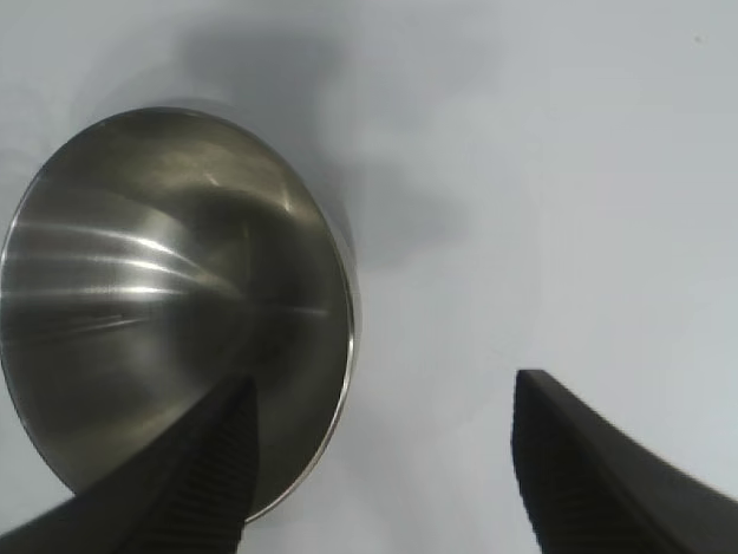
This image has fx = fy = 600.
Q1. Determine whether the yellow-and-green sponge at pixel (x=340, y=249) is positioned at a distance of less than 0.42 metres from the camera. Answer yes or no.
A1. There isn't a yellow-and-green sponge in this view.

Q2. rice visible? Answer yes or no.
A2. No.

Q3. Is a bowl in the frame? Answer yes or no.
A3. Yes.

